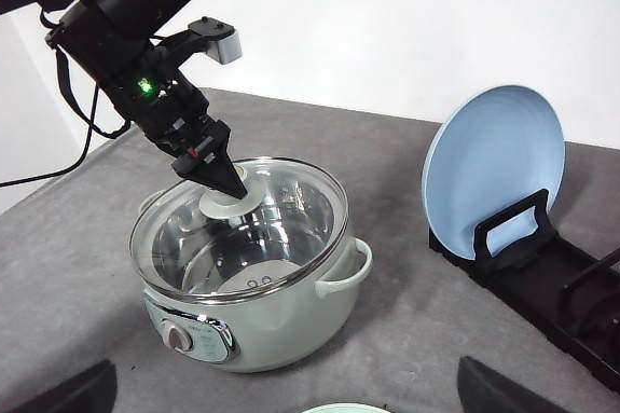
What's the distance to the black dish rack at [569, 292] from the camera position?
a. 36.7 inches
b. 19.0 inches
b.
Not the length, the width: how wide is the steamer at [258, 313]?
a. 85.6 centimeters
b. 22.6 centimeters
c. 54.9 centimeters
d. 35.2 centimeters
b.
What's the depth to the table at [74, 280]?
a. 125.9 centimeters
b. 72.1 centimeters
b.
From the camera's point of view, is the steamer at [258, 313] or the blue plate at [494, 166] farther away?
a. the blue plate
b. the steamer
a.
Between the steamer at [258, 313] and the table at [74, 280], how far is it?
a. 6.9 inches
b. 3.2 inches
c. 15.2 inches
c.
